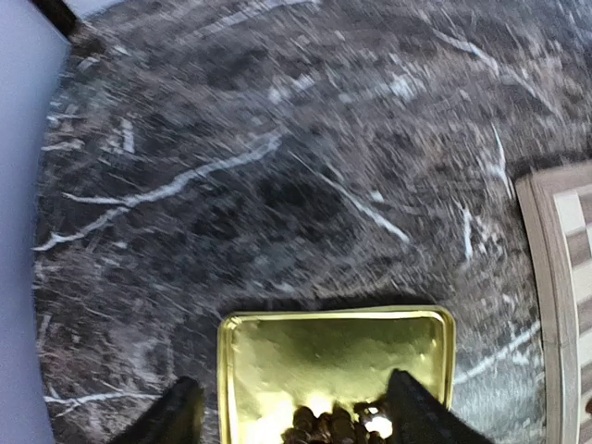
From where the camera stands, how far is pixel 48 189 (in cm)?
27.9

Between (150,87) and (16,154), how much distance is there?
193 millimetres

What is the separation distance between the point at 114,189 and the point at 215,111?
0.120m

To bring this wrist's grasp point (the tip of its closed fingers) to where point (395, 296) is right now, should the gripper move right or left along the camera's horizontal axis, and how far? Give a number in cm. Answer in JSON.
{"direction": "right", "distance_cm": 7.8}

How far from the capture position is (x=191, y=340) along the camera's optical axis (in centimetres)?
23.3

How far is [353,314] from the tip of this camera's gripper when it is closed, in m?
0.140

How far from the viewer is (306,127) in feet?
0.856

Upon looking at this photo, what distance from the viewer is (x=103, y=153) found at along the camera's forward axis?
278mm

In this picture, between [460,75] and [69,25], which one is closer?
[460,75]

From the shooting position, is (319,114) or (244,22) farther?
(244,22)

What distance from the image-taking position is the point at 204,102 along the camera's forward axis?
0.277 meters

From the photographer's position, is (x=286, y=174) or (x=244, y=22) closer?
(x=286, y=174)

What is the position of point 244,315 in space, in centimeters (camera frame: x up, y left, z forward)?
(-6.9, 3.2, 22.9)

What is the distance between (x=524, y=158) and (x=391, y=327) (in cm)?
20.1

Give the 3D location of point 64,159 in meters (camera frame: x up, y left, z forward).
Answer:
(0.069, 0.245, 0.283)

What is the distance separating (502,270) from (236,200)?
0.229 meters

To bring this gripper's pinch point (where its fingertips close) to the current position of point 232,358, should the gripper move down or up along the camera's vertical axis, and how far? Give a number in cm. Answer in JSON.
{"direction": "down", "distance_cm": 4.9}

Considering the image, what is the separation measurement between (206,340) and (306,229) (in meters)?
0.117

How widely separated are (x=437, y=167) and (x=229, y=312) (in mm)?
204

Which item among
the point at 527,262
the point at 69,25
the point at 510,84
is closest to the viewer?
the point at 527,262

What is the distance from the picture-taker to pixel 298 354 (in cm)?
22.2

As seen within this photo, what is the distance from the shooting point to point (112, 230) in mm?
259

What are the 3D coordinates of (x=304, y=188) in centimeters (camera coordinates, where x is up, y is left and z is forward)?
(2.7, -1.3, 25.0)

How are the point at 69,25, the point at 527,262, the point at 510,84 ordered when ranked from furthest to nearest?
the point at 69,25 > the point at 510,84 > the point at 527,262

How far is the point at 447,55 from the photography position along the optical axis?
265 millimetres

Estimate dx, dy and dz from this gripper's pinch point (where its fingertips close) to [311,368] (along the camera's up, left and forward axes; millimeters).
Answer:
(-54, -15, 127)

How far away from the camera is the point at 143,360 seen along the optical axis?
0.233 m
